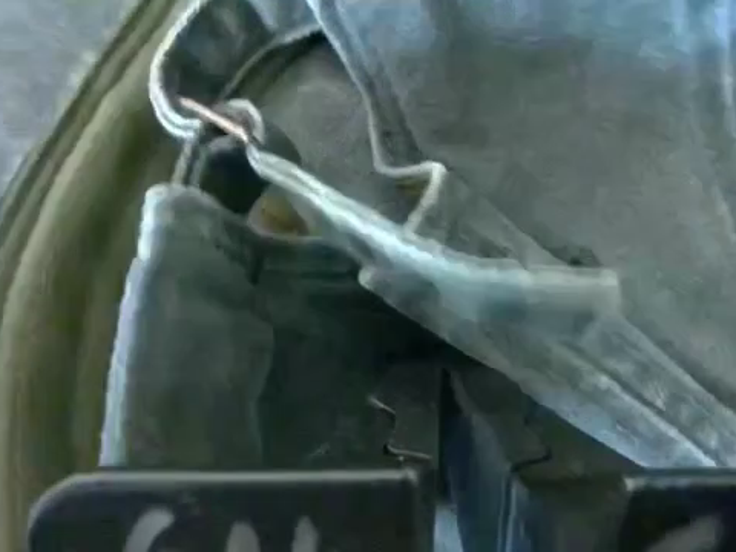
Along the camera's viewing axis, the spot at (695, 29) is 12.0 cm out.
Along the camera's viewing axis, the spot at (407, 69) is 11.3 cm out.
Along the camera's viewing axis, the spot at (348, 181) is 11.1 cm out.
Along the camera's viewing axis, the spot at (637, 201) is 11.5 cm out.
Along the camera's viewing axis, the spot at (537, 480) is 5.4 cm out.
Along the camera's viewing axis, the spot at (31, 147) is 11.1 cm out.
